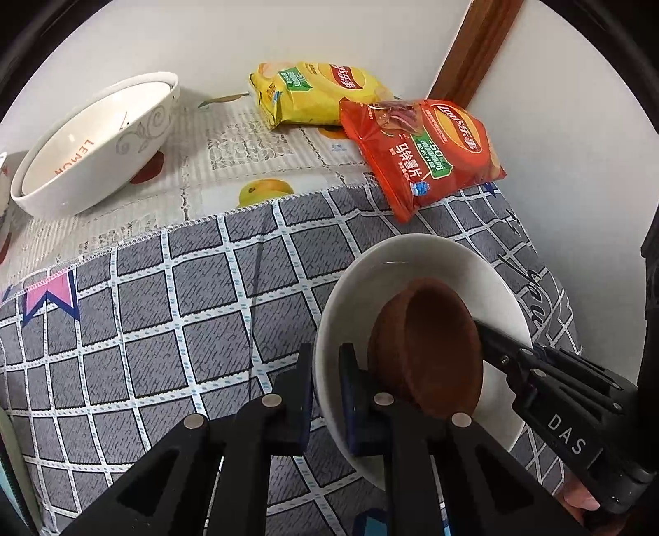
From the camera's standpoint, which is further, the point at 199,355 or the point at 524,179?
the point at 524,179

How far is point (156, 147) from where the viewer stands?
15.2 cm

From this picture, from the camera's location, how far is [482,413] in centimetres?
11.4

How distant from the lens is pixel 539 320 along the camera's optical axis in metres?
0.167

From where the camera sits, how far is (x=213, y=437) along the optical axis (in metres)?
0.063

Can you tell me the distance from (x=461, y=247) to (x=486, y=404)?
94 mm

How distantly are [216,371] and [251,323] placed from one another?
0.113ft

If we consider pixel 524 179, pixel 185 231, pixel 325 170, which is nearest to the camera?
pixel 185 231

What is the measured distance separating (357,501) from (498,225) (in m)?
0.283

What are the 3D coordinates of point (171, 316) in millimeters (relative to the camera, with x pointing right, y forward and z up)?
(-91, 130, -18)

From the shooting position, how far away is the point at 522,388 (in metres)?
0.077

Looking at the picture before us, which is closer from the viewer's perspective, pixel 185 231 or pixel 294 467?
pixel 294 467

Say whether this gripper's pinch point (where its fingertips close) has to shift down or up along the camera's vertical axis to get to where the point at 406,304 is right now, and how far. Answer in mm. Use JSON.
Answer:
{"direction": "up", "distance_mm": 28}

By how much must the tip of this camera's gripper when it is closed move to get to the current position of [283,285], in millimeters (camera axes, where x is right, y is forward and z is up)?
(-25, 22, 36)

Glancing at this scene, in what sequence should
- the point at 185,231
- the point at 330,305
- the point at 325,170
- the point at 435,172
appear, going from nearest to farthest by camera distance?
the point at 330,305, the point at 185,231, the point at 435,172, the point at 325,170

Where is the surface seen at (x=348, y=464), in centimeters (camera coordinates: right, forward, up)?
(1.3, 11.6, -9.9)

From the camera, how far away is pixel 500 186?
0.358 metres

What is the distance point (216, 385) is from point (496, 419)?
0.157 meters

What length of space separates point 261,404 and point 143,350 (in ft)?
0.314

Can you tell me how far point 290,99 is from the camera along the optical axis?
0.617 ft

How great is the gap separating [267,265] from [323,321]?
0.249 ft

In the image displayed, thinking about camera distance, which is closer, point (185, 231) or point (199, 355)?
point (199, 355)

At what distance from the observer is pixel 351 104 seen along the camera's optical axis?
0.181 meters

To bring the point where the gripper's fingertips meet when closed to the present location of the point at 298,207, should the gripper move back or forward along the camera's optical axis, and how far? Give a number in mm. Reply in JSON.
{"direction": "forward", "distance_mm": 42}

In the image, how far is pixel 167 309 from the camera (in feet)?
0.429

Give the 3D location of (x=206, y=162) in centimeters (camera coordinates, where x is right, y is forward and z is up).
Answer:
(-10.6, 18.8, 11.1)

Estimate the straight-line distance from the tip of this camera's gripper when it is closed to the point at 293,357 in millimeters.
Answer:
20
